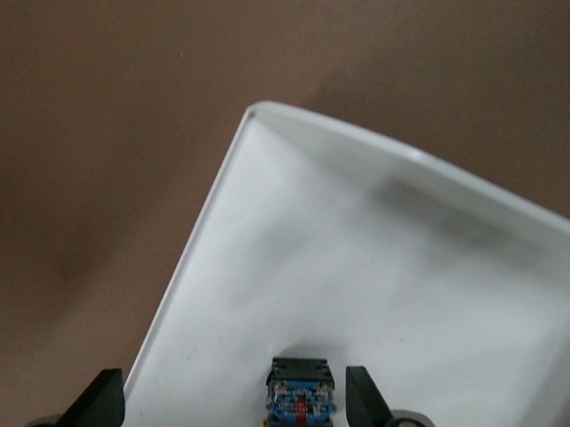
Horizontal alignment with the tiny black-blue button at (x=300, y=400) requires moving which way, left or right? right
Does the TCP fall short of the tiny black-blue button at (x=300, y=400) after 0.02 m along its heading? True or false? true
